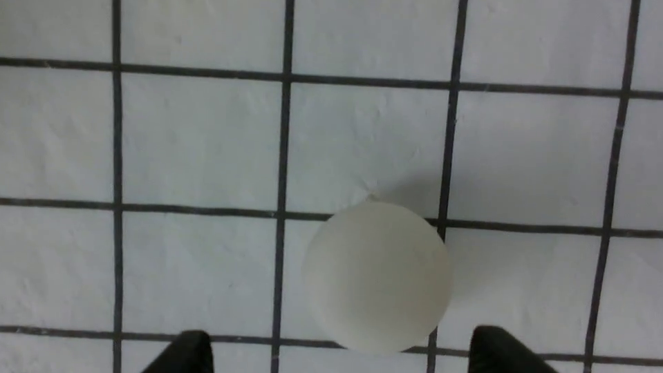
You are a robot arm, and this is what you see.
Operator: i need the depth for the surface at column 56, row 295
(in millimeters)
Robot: 201 millimeters
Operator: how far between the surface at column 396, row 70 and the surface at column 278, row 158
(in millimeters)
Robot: 46 millimeters
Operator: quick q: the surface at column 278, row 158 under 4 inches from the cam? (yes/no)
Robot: no
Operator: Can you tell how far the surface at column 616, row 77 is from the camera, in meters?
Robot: 0.204 meters
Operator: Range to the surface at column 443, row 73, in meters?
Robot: 0.200 meters
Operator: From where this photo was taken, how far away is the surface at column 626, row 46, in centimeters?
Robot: 20.3 centimeters
